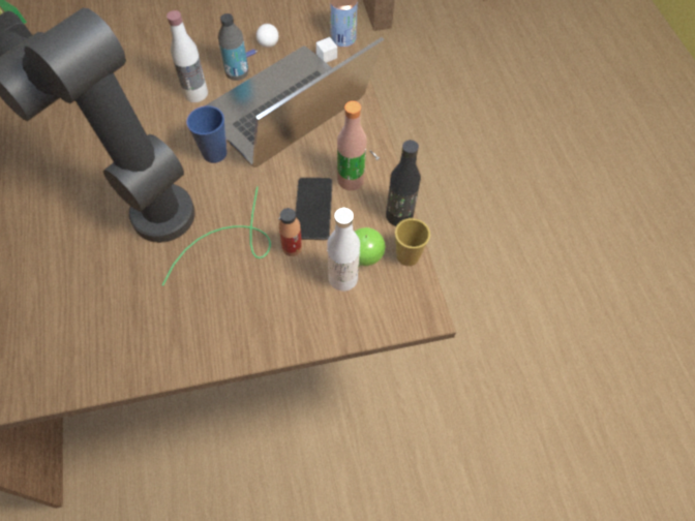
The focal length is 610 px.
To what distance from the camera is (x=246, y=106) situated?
57.20 inches

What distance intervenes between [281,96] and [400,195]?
461mm

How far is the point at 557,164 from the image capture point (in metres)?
2.352

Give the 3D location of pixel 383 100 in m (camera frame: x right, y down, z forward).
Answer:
(0.146, -0.658, 2.505)

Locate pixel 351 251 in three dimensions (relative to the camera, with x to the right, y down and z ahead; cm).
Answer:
(0.6, -1.6, 110.5)

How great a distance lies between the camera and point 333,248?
110.4 cm

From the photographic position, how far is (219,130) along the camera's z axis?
129.5 cm

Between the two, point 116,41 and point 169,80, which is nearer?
point 116,41

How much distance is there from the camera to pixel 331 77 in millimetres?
1255

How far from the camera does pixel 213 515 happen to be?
1723 millimetres

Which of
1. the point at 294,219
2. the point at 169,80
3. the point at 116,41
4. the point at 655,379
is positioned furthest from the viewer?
the point at 655,379

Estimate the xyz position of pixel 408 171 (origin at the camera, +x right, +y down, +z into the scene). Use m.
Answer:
(0.114, -0.170, 1.157)

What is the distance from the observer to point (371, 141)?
142.0 cm

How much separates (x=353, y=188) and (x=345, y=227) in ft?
1.026

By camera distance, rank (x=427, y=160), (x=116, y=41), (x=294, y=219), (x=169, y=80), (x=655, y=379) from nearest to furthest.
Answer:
1. (x=116, y=41)
2. (x=294, y=219)
3. (x=169, y=80)
4. (x=655, y=379)
5. (x=427, y=160)

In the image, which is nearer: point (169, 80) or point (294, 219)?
point (294, 219)

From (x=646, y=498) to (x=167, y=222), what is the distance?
5.030 feet

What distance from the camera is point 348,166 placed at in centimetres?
127.7

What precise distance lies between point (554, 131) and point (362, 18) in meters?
1.003

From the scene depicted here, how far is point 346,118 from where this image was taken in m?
1.177

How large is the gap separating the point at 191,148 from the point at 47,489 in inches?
40.92

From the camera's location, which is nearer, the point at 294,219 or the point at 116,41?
the point at 116,41

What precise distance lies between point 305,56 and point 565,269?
1.177m
